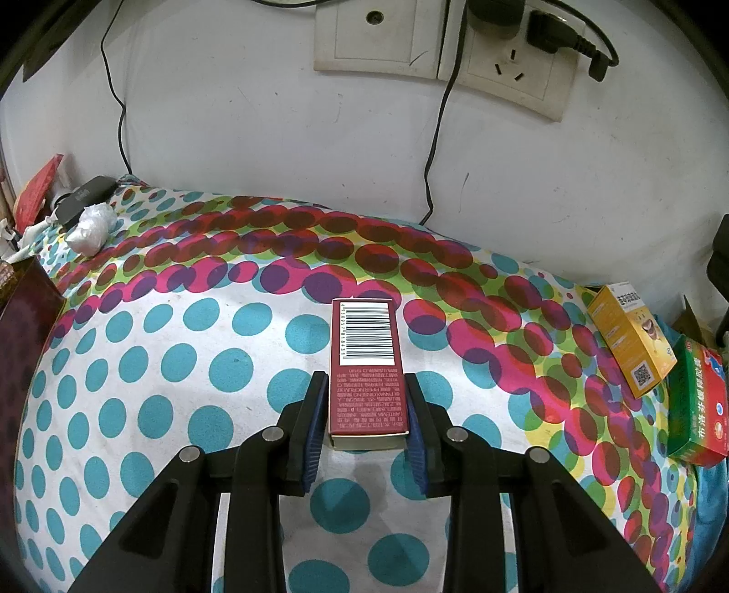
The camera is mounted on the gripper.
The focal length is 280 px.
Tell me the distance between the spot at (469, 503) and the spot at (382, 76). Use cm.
35.7

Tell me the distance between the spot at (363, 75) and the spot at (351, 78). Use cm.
1.5

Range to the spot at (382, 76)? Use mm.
234

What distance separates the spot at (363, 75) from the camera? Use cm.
23.5

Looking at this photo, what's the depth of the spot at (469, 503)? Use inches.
2.1

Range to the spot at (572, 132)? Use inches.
8.5

